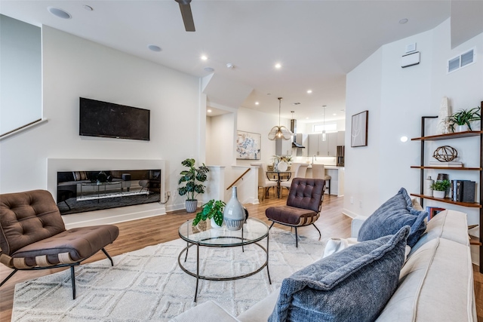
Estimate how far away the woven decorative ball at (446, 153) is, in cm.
283.2
